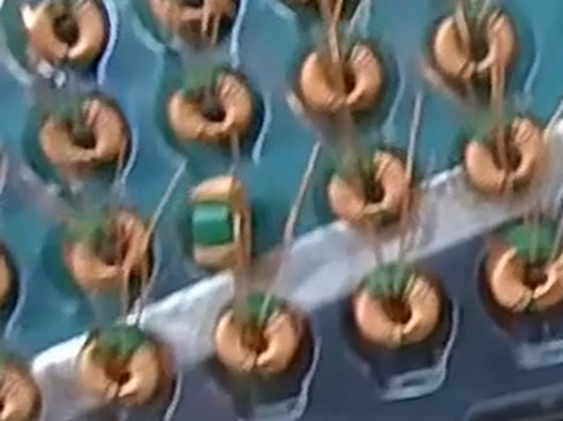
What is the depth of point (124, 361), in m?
0.28
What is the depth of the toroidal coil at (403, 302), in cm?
28.4
